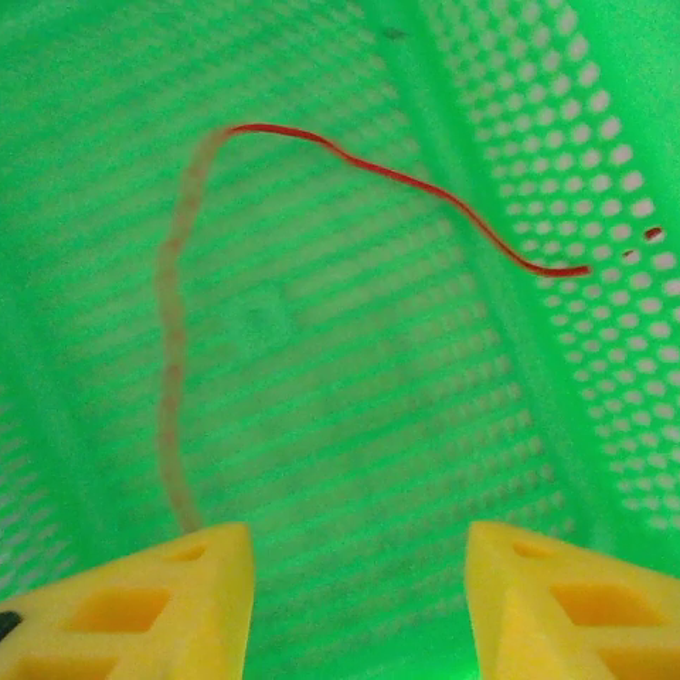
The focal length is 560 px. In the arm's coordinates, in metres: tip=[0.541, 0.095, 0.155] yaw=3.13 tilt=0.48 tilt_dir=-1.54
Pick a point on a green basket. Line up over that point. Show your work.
Green basket: pixel (394, 388)
Spot straight below the gripper: (363, 435)
Gap right in the picture ≈ 0.013 m
Gap up in the picture ≈ 0.019 m
Picture right, in the arm's axes = (cos(yaw), sin(yaw)) = (cos(3.13), sin(3.13)) = (-1.000, 0.012)
Picture up, in the arm's axes = (-sin(yaw), cos(yaw)) = (-0.012, -1.000)
Move = gap right × picture right + gap up × picture up = 0.013 × (-1.000, 0.012) + 0.019 × (-0.012, -1.000) = (-0.013, -0.019) m
Target = tip + move = (0.541, 0.095) + (-0.013, -0.019) = (0.528, 0.076) m
Distance to move = √((-0.013)² + (-0.019)²) = 0.023 m
Lined up before the move (within 0.02 m)? 0.023 ≥ 0.02, so no
